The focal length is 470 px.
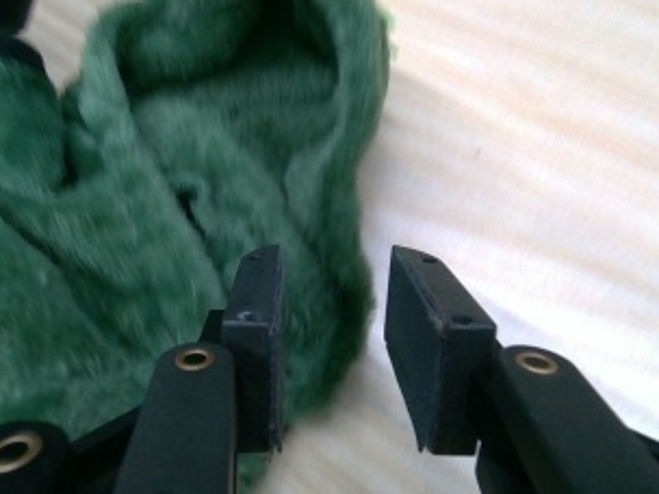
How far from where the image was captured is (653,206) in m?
0.158

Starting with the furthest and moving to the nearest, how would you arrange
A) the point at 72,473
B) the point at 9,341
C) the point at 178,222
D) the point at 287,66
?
the point at 287,66 > the point at 178,222 > the point at 9,341 > the point at 72,473

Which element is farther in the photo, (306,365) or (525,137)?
(525,137)

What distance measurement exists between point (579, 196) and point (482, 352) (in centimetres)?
10.9

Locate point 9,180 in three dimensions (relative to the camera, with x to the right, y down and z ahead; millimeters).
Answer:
(-90, -19, 125)

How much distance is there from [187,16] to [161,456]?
0.153 m

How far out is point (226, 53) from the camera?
17.0 cm

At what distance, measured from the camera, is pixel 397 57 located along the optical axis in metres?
0.189

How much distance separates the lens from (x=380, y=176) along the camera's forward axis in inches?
6.50

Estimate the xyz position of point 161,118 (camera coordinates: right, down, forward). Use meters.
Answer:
(-0.059, -0.045, 0.161)

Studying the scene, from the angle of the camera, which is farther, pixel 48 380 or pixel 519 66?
pixel 519 66

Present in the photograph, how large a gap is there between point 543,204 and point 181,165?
11.9 centimetres

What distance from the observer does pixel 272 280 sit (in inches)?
3.35

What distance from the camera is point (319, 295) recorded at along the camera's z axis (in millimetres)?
125

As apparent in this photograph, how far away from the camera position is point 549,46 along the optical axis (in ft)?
0.620

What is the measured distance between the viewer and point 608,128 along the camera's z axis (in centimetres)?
17.1

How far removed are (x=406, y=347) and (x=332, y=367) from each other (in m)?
0.034

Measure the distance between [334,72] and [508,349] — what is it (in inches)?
5.12

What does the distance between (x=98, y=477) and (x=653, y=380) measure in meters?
0.140

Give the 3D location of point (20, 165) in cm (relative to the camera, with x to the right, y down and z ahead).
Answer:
(-9.0, -2.4, 12.9)

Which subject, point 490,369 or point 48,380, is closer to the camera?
point 490,369

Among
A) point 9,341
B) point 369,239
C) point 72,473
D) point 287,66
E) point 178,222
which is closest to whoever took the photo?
point 72,473

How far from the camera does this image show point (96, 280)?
0.406 feet
